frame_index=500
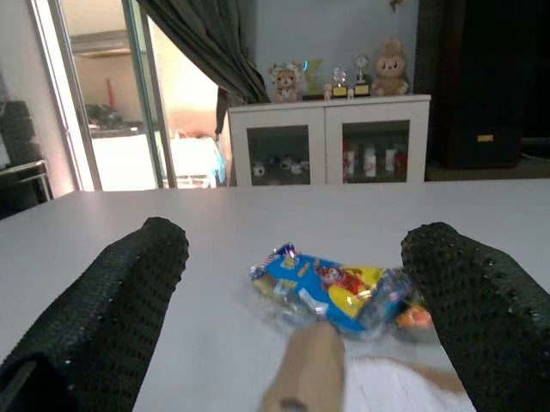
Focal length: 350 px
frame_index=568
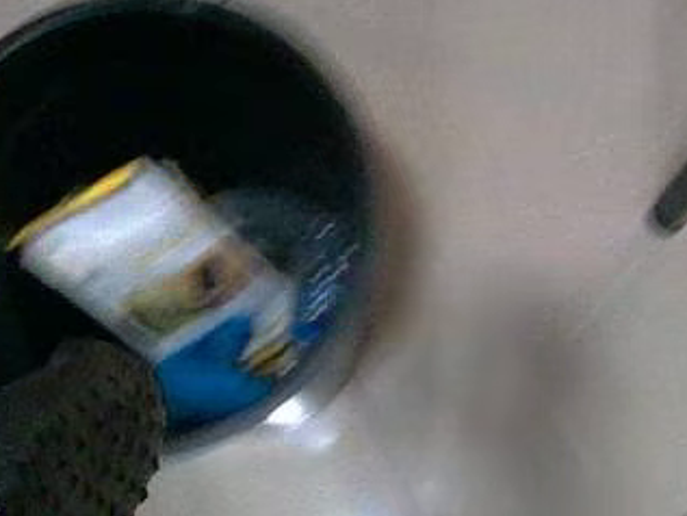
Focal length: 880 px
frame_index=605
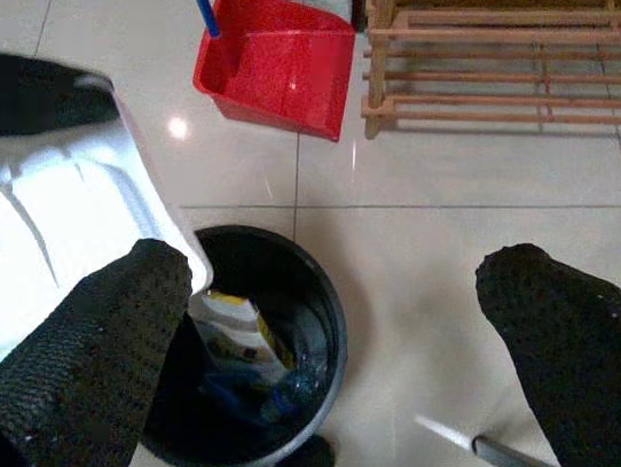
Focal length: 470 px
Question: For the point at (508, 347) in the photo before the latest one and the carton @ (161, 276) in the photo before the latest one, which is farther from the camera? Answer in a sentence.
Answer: From the camera's viewpoint, the farther of the point at (508, 347) in the photo before the latest one and the carton @ (161, 276) in the photo before the latest one is the point at (508, 347) in the photo before the latest one.

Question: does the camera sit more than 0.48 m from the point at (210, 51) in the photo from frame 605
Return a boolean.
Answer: true

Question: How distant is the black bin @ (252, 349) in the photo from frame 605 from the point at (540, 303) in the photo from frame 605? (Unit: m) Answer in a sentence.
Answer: The segment joining the point at (540, 303) in the photo from frame 605 and the black bin @ (252, 349) in the photo from frame 605 has a length of 0.525 m.

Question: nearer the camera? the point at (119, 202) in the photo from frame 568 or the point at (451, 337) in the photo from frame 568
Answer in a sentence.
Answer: Between the point at (451, 337) in the photo from frame 568 and the point at (119, 202) in the photo from frame 568, the nearer to the camera turns out to be the point at (119, 202) in the photo from frame 568.

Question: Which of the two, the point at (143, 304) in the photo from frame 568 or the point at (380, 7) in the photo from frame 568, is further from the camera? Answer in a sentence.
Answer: Of the point at (143, 304) in the photo from frame 568 and the point at (380, 7) in the photo from frame 568, the one sitting further away is the point at (380, 7) in the photo from frame 568.

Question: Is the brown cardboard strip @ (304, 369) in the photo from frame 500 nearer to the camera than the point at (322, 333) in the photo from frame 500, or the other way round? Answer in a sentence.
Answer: Of the point at (322, 333) in the photo from frame 500 and the brown cardboard strip @ (304, 369) in the photo from frame 500, the camera is closer to the brown cardboard strip @ (304, 369) in the photo from frame 500.

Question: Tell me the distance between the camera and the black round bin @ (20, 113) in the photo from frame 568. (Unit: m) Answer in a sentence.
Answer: The black round bin @ (20, 113) in the photo from frame 568 has a depth from the camera of 0.521 m.

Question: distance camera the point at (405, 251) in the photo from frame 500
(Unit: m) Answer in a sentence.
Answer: The depth of the point at (405, 251) in the photo from frame 500 is 0.102 m.

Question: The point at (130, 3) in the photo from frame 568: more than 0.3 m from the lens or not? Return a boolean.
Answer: true

